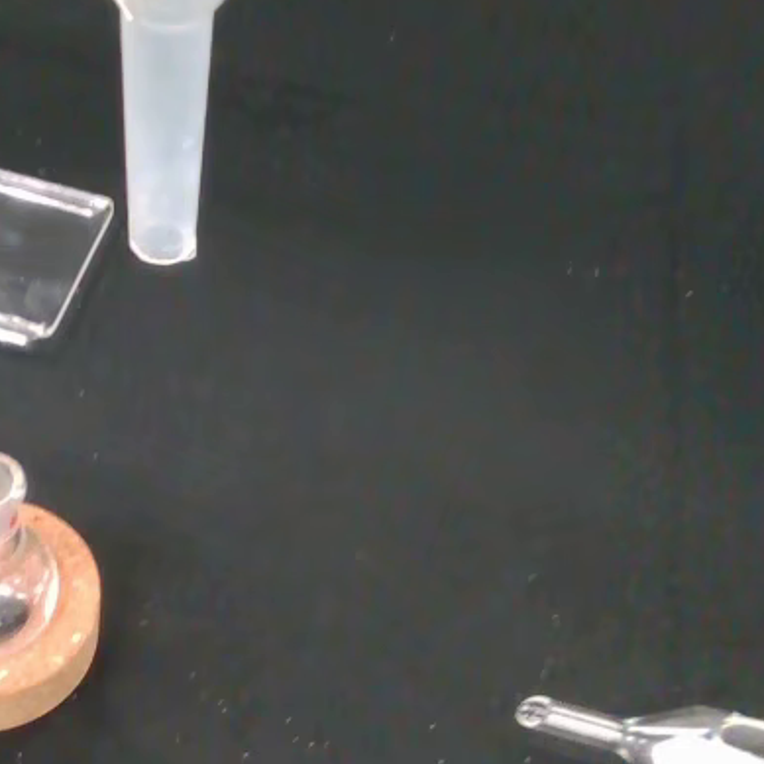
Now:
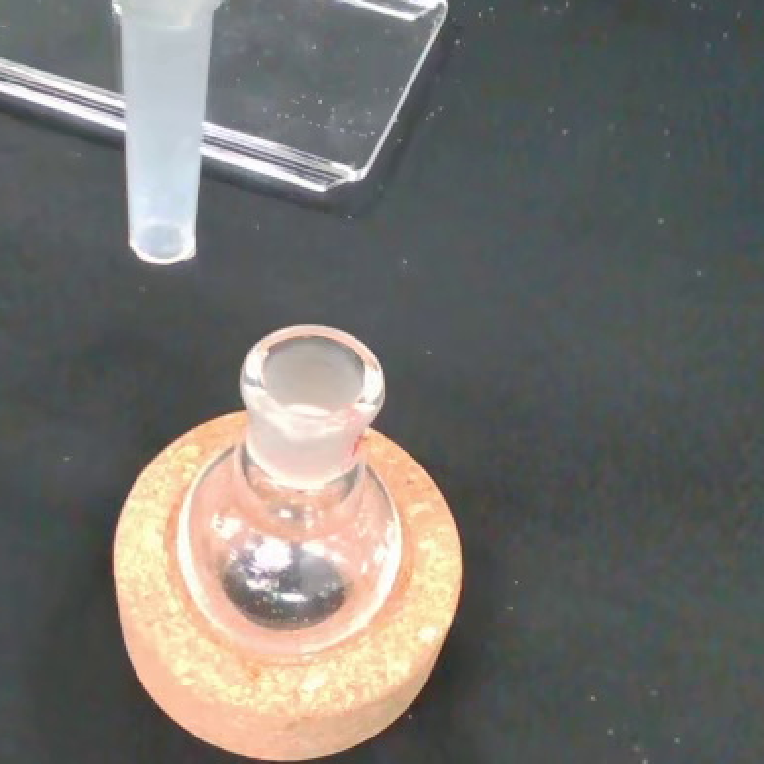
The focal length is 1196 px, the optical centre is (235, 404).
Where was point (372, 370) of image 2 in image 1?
[19, 476]
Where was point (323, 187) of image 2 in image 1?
[23, 342]
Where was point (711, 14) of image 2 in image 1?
[300, 207]
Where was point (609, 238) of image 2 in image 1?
[222, 370]
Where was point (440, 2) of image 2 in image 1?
[109, 204]
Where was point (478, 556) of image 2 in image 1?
[124, 591]
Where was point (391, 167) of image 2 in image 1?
[74, 325]
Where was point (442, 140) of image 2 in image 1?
[110, 304]
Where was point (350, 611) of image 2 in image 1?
[27, 629]
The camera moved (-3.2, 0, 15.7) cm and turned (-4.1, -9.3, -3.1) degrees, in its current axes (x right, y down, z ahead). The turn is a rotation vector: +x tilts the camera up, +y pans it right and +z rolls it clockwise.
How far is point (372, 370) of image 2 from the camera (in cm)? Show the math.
Match in image 1: (19, 476)
Lens distortion: small
With the camera's turn undone = (19, 476) rotated by (4.1, 9.3, 3.1) degrees = (214, 383)
Parallax in x = 214 - 372 = -158 px
Pixels from centre = 214 - 235 = -21 px
Depth = (focal length · move right - pixels from centre · move ahead) / parallax = (1196 · (-3.2) - (-21) · 15.7) / (-158) = (-3827.2 - (-329.7)) / (-158) = -3497.5 / (-158) = 22.1 cm
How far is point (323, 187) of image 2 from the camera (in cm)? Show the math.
Match in image 1: (23, 342)
Lens distortion: small
With the camera's turn undone = (23, 342) rotated by (4.1, 9.3, 3.1) degrees = (224, 251)
Parallax in x = 224 - 323 = -99 px
Pixels from centre = 224 - 235 = -11 px
Depth = (focal length · move right - pixels from centre · move ahead) / parallax = (1196 · (-3.2) - (-11) · 15.7) / (-99) = (-3827.2 - (-172.7)) / (-99) = -3654.5 / (-99) = 36.9 cm
